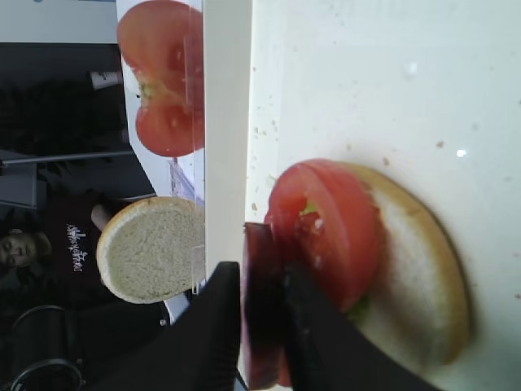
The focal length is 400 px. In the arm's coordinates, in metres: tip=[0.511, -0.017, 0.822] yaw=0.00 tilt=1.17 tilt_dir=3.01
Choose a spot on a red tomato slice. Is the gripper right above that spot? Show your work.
Red tomato slice: at (334, 228)
Going straight down, the gripper lands at: (389, 265)
Offset right in the image ≈ 0.005 m, ignoring height (the point only appears left of the landing spot because of the viewpoint)
Offset up in the image ≈ 0.019 m
Image right, in the arm's axes = (cos(yaw), sin(yaw)) = (cos(0.00), sin(0.00)) = (1.000, 0.000)
Image up, in the arm's axes = (-sin(yaw), cos(yaw)) = (0.000, 1.000)
Move = offset right × image right + offset up × image up = 0.005 × (1.000, 0.000) + 0.019 × (0.000, 1.000) = (0.005, 0.019) m
New position = tip + move = (0.511, -0.017) + (0.005, 0.019) = (0.516, 0.002) m
Distance to move = √(0.005² + 0.019²) = 0.01965 m
Lined up (within 0.02 m)? 0.01965 < 0.02, so yes
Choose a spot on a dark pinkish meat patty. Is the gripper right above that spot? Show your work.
Dark pinkish meat patty: at (262, 326)
Going straight down, the gripper lands at: (389, 265)
Offset right in the image ≈ 0.014 m, ignoring height (the point only appears left of the landing spot because of the viewpoint)
Offset up in the image ≈ -0.002 m
Image right, in the arm's axes = (cos(yaw), sin(yaw)) = (cos(0.00), sin(0.00)) = (1.000, 0.000)
Image up, in the arm's axes = (-sin(yaw), cos(yaw)) = (0.000, 1.000)
Move = offset right × image right + offset up × image up = 0.014 × (1.000, 0.000) + (-0.002) × (0.000, 1.000) = (0.014, -0.002) m
New position = tip + move = (0.511, -0.017) + (0.014, -0.002) = (0.525, -0.019) m
Distance to move = √(0.014² + (-0.002)²) = 0.014 m
Lined up (within 0.02 m)? 0.014 < 0.02, so yes
